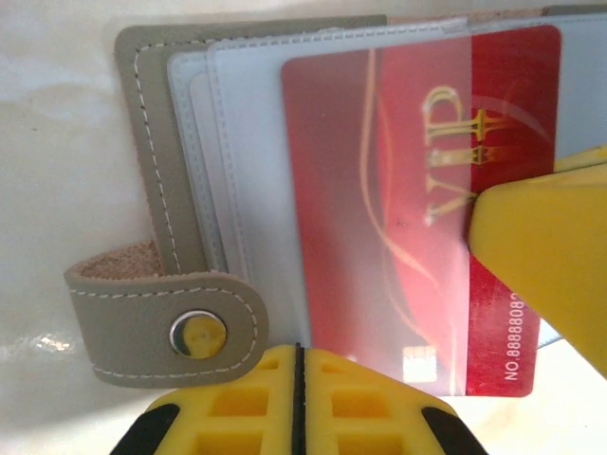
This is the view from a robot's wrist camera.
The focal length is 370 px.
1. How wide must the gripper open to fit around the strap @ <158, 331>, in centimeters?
3.1 centimeters
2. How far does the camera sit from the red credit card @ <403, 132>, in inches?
3.1 inches
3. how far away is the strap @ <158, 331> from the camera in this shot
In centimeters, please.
6.4 centimeters
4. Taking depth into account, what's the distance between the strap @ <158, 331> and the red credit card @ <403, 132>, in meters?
0.062 meters
